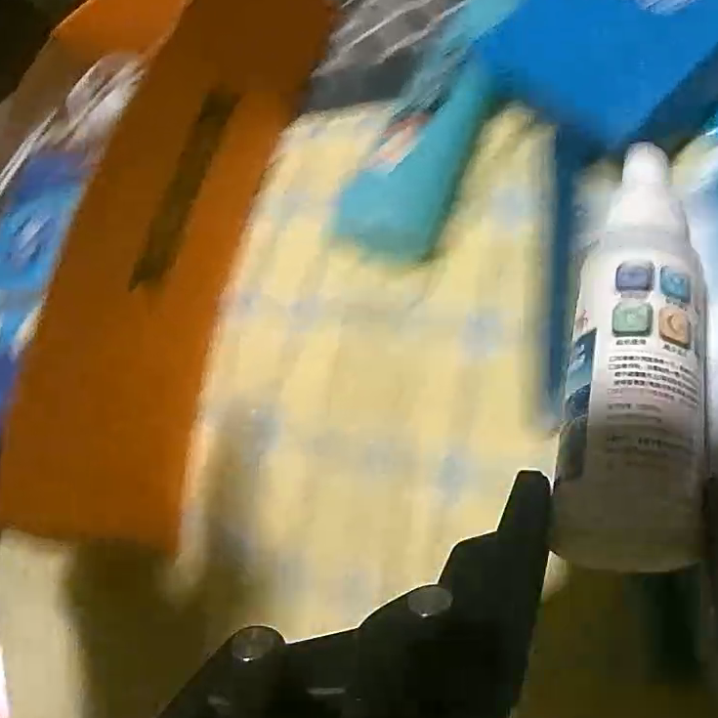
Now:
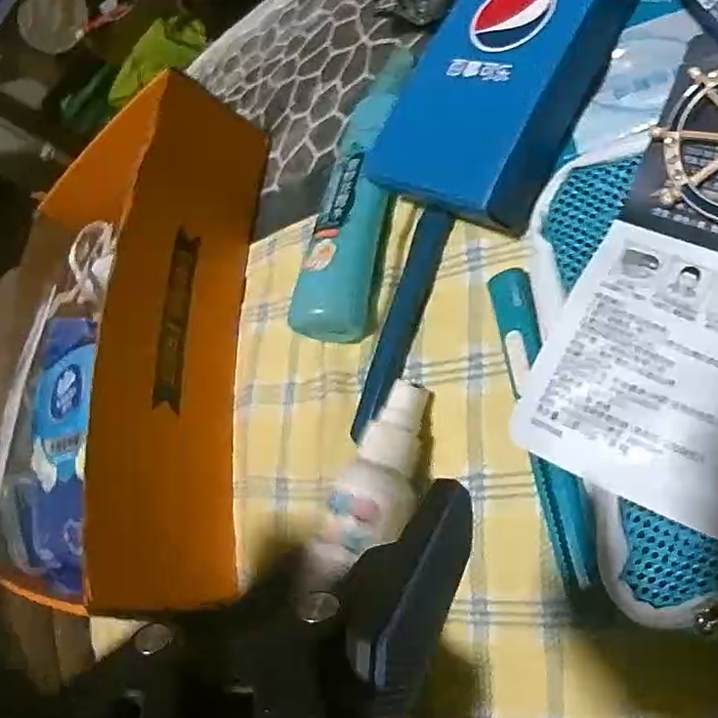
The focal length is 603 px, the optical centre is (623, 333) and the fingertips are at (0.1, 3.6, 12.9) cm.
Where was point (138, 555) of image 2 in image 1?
[70, 463]
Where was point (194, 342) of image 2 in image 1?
[199, 222]
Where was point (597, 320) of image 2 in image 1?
out of view
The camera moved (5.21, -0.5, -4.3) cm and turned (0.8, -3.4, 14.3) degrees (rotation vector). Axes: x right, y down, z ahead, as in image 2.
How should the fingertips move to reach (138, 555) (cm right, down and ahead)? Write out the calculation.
Match in image 1: (70, 463)
Lens distortion: too large to triangulate
Depth by eye ≈ 19.1 cm
Right of the camera ≈ -21.8 cm
Down from the camera ≈ 10.0 cm
Offset = (right, down, depth) - fingertips = (-21.8, 10.0, 19.1) - (0.1, 3.6, 12.9) = (-21.9, 6.4, 6.2) cm
Would closing now pinch that exact spot? no
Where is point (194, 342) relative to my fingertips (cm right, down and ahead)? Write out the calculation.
Match in image 1: (199, 222)
Lens distortion: too large to triangulate
Depth by eye ≈ 25.7 cm
Right of the camera ≈ -22.4 cm
Down from the camera ≈ 0.5 cm
Offset = (right, down, depth) - fingertips = (-22.4, 0.5, 25.7) - (0.1, 3.6, 12.9) = (-22.5, -3.1, 12.8) cm
Would closing now pinch that exact spot? no
